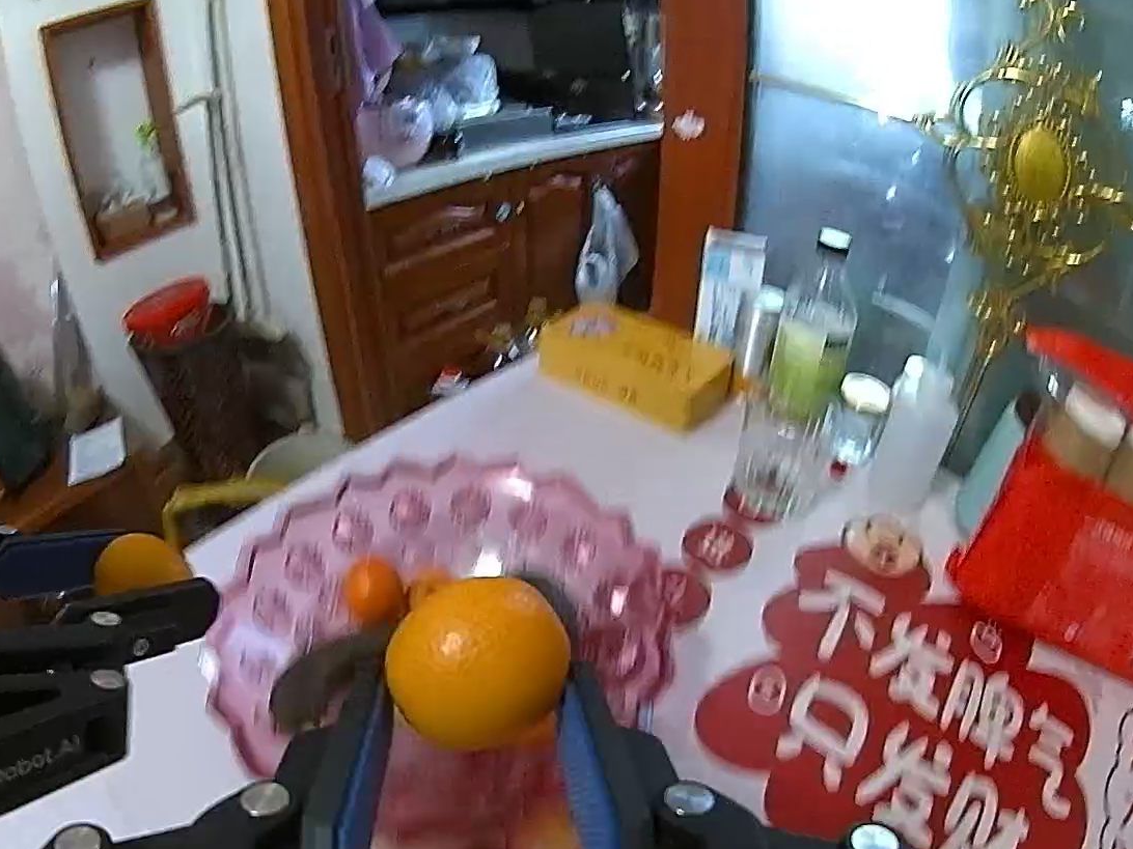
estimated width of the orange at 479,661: 33 mm.
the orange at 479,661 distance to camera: 105 mm.
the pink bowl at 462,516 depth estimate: 454 mm.
